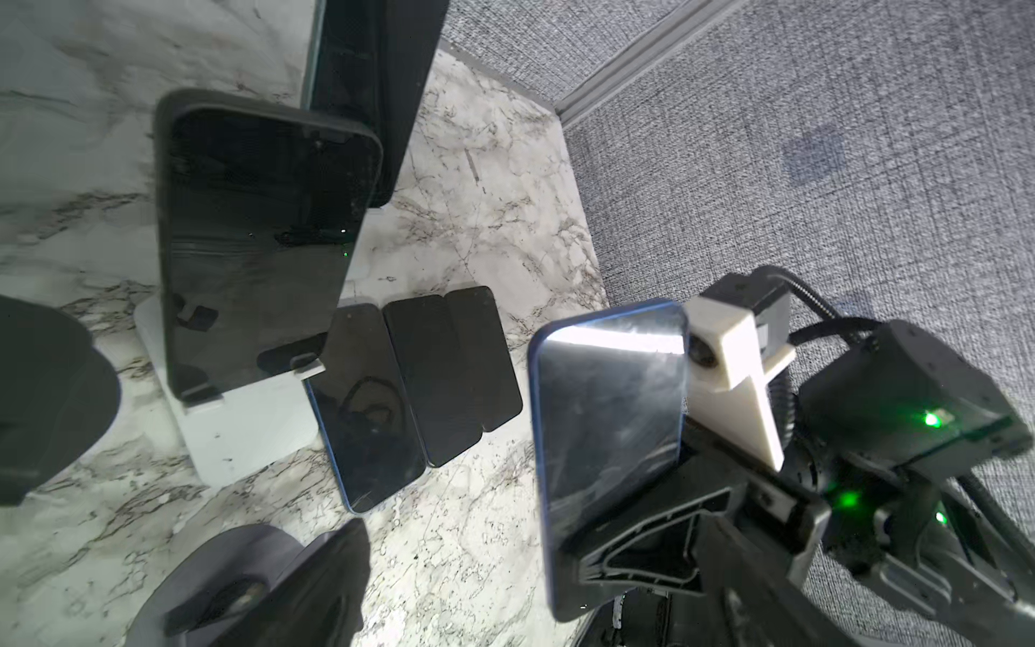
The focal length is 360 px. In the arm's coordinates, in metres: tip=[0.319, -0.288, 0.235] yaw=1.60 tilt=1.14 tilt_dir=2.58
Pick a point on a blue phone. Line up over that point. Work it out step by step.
Blue phone: at (611, 426)
Spot straight below the gripper: (251, 515)
Gap right in the picture ≈ 0.051 m
Gap up in the picture ≈ 0.034 m
Picture right, in the arm's axes = (cos(yaw), sin(yaw)) = (cos(1.60), sin(1.60)) = (-0.029, 1.000)
Picture up, in the arm's axes = (-sin(yaw), cos(yaw)) = (-1.000, -0.029)
Move = gap right × picture right + gap up × picture up = 0.051 × (-0.029, 1.000) + 0.034 × (-1.000, -0.029) = (-0.035, 0.050) m
New position = tip + move = (0.319, -0.288) + (-0.035, 0.050) = (0.284, -0.238) m
Length of the move = √((-0.035)² + 0.050²) = 0.061 m
Lined up already (within 0.02 m)? 0.061 ≥ 0.02, so no
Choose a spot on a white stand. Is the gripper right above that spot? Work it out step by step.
White stand: at (240, 426)
Spot straight below the gripper: (251, 515)
Gap right in the picture ≈ -0.020 m
Gap up in the picture ≈ 0.049 m
Picture right, in the arm's axes = (cos(yaw), sin(yaw)) = (cos(1.60), sin(1.60)) = (-0.029, 1.000)
Picture up, in the arm's axes = (-sin(yaw), cos(yaw)) = (-1.000, -0.029)
Move = gap right × picture right + gap up × picture up = -0.020 × (-0.029, 1.000) + 0.049 × (-1.000, -0.029) = (-0.048, -0.021) m
New position = tip + move = (0.319, -0.288) + (-0.048, -0.021) = (0.271, -0.309) m
Length of the move = √((-0.048)² + (-0.021)²) = 0.052 m
Lined up (within 0.02 m)? 0.052 ≥ 0.02, so no
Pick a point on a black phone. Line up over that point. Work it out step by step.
Black phone: at (257, 240)
Spot straight below the gripper: (251, 515)
Gap right in the picture ≈ -0.058 m
Gap up in the picture ≈ 0.100 m
Picture right, in the arm's axes = (cos(yaw), sin(yaw)) = (cos(1.60), sin(1.60)) = (-0.029, 1.000)
Picture up, in the arm's axes = (-sin(yaw), cos(yaw)) = (-1.000, -0.029)
Move = gap right × picture right + gap up × picture up = -0.058 × (-0.029, 1.000) + 0.100 × (-1.000, -0.029) = (-0.098, -0.061) m
New position = tip + move = (0.319, -0.288) + (-0.098, -0.061) = (0.221, -0.349) m
Length of the move = √((-0.098)² + (-0.061)²) = 0.115 m
Lined up already (within 0.02 m)? 0.115 ≥ 0.02, so no
